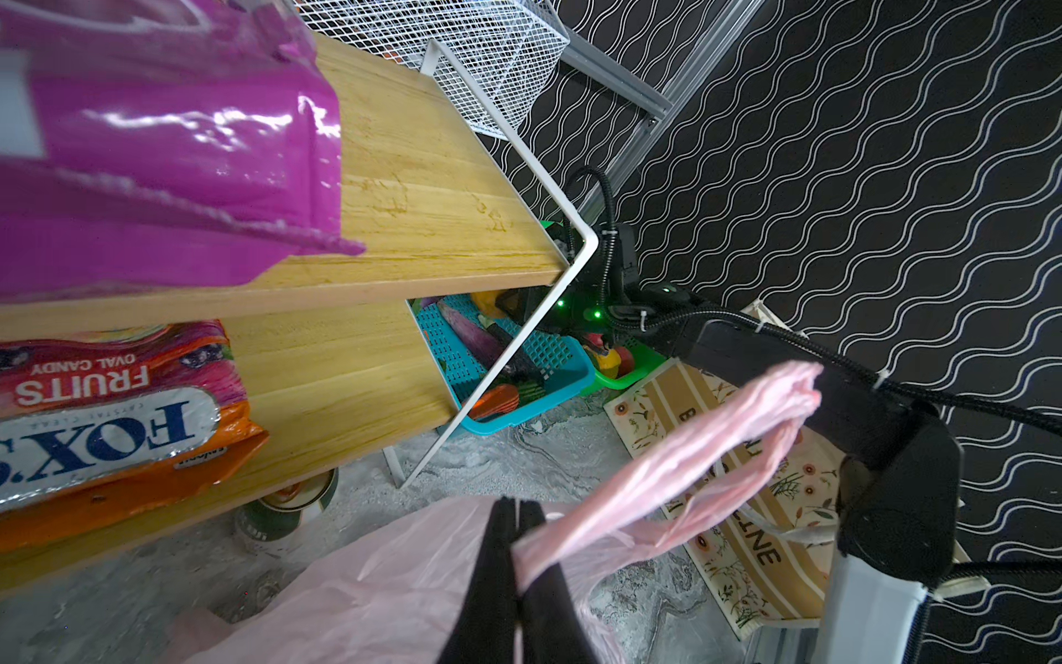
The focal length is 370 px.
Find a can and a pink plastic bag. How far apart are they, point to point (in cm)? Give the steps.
Can: pixel (270, 519), depth ≈ 26.3 cm
Pink plastic bag: pixel (171, 174), depth ≈ 6.3 cm
Difference in the image plane ≈ 19.9 cm
Depth difference = 26.3 - 6.3 = 20.0 cm
Straight-line distance = sqrt(difference in the image plane^2 + depth difference^2) = sqrt(19.9^2 + 20.0^2) = 28.2 cm
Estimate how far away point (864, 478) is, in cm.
31.9
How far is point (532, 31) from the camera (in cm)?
32.0
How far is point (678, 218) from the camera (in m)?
0.747
